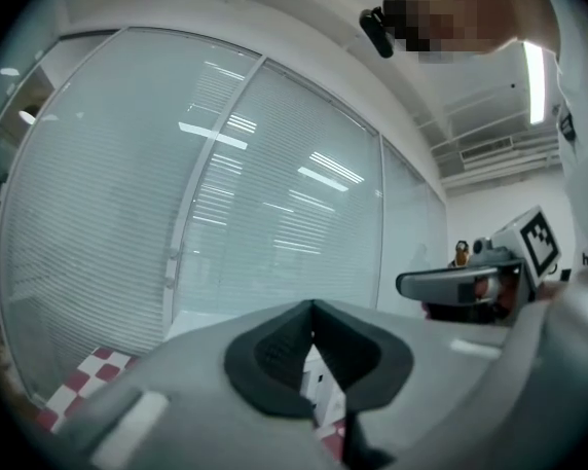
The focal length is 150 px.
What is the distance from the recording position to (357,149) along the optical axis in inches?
41.08

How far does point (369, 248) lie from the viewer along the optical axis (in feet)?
3.32

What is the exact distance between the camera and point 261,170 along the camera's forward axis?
0.69m

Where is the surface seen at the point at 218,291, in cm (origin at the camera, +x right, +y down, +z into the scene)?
(-30.3, 22.8, 57.8)

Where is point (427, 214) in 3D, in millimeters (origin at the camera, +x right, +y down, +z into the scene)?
(1761, -254, 1643)

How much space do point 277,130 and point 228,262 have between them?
71.7 centimetres

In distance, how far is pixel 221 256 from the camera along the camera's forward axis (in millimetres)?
593

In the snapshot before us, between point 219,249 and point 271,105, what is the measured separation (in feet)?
2.75

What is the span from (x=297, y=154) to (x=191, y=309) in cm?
88.5

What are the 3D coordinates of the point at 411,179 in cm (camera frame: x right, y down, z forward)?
(139.3, -64.9, 148.6)

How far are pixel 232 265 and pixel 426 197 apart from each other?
240.1cm

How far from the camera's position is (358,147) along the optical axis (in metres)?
1.05

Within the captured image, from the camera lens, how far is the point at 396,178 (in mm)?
1292

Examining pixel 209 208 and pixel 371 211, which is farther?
pixel 371 211

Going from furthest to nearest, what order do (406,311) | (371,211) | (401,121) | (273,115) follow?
(401,121) > (406,311) > (371,211) > (273,115)

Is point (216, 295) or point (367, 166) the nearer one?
point (216, 295)

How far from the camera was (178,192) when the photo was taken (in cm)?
50.8

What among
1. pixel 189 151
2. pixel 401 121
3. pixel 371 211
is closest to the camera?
pixel 189 151

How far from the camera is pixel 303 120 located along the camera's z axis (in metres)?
0.83

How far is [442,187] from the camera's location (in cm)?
225.9

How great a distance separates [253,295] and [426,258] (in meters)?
2.00

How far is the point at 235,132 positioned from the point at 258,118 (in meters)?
0.16

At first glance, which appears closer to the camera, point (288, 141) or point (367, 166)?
point (288, 141)
